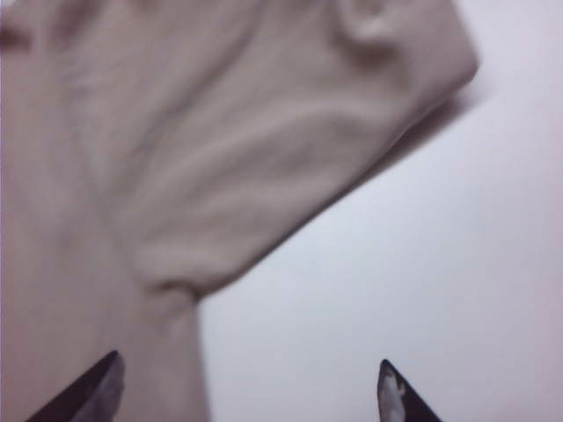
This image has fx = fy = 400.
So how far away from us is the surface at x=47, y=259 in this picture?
23.3 centimetres
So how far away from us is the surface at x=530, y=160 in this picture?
16.4 centimetres
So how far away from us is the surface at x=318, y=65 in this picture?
20.2 centimetres
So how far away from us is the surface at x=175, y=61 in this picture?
23.1 centimetres
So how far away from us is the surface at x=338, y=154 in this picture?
19.1 centimetres
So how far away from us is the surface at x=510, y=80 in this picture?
17.2 centimetres
